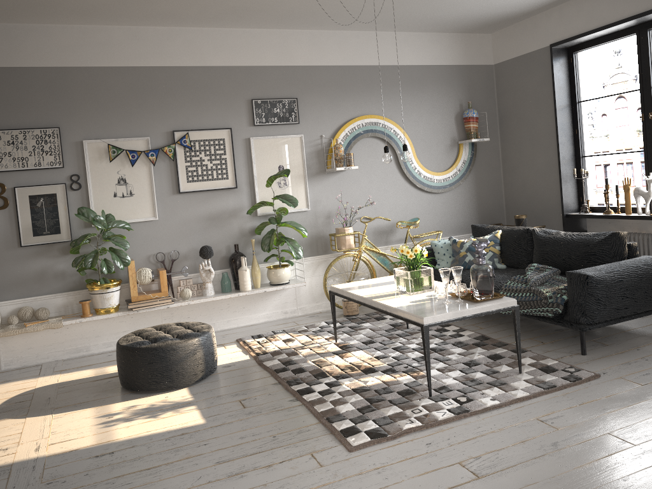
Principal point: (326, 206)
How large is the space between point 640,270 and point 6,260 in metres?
5.13

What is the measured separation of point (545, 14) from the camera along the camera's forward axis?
20.0ft

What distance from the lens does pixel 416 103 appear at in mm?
6503

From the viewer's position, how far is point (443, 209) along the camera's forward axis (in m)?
6.65

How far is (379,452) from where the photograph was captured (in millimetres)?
2828

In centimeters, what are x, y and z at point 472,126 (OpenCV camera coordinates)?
(171, -93, 660)

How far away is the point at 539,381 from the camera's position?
3.52m

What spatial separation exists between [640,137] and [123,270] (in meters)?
41.8

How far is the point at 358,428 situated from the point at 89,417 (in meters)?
1.80

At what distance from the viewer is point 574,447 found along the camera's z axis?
2.70 meters

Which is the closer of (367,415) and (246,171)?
(367,415)

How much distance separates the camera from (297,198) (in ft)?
19.4

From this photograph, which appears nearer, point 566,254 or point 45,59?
point 566,254

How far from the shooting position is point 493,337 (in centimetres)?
455

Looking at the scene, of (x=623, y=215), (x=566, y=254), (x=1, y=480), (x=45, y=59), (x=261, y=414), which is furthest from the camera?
(x=623, y=215)

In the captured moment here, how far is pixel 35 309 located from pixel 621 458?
462 centimetres

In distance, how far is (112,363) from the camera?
4810 mm

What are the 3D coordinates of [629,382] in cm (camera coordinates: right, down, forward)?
(184, 107, 342)

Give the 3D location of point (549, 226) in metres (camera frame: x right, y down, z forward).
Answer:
(2.52, 0.24, 6.34)

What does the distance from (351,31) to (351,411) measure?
4.24 metres

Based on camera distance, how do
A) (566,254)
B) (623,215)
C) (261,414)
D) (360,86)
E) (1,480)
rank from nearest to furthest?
(1,480) → (261,414) → (566,254) → (623,215) → (360,86)

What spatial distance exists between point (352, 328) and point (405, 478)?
2.60m

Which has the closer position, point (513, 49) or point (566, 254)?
point (566, 254)
